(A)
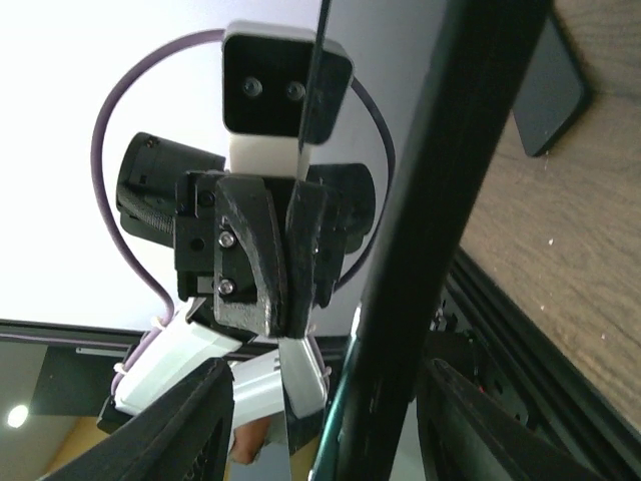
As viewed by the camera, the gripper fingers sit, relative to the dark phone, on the left.
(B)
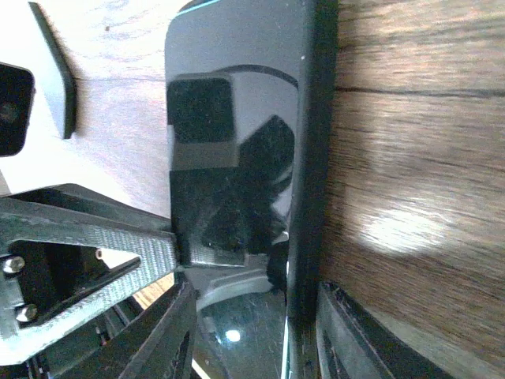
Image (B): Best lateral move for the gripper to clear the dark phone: right.
